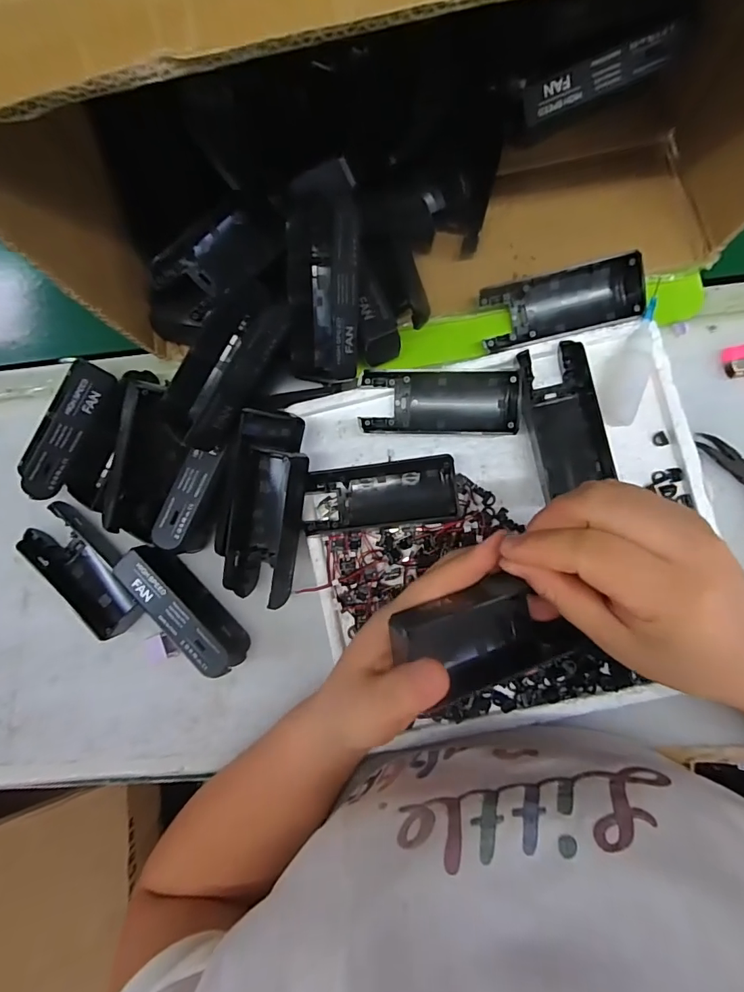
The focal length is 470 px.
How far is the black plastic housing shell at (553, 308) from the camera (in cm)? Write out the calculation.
Edge pixels: (480, 305), (643, 265)
Actual span ≈ 11.7 cm
Span in pixels = √((643 − 480)² + (305 − 265)²) = 168 px
Depth = focal length × actual span / span in pixels = 470 × 11.7 / 168 = 32.7 cm
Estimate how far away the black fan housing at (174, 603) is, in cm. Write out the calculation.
Edge pixels: (129, 550), (235, 666)
Actual span ≈ 11.4 cm
Span in pixels = √((235 − 129)² + (666 − 550)²) = 157 px
Depth = focal length × actual span / span in pixels = 470 × 11.4 / 157 = 34.1 cm
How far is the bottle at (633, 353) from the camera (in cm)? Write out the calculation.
Edge pixels: (655, 292), (611, 426)
Actual span ≈ 9.8 cm
Span in pixels = √((655 − 611)² + (426 − 292)²) = 141 px
Depth = focal length × actual span / span in pixels = 470 × 9.8 / 141 = 32.7 cm
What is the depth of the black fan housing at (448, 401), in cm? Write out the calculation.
Edge pixels: (360, 385), (519, 385)
Actual span ≈ 11.1 cm
Span in pixels = 519 − 360 = 159 px
Depth = focal length × actual span / span in pixels = 470 × 11.1 / 159 = 32.8 cm
